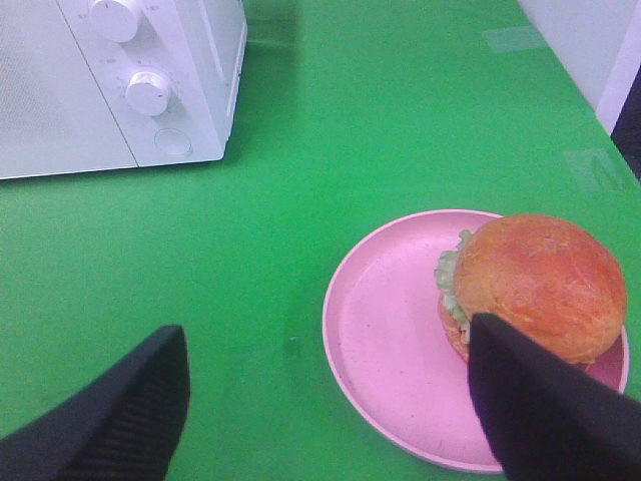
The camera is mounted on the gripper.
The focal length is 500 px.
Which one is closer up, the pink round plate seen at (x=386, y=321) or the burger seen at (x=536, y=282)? the burger
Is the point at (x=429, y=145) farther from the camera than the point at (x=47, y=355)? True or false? true
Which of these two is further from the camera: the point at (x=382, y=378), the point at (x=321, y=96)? the point at (x=321, y=96)
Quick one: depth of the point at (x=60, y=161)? 51.2 cm
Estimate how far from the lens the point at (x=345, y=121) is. 56.0 cm
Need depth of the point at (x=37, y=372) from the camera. 39.8 cm
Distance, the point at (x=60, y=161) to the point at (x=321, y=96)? 28.9 cm
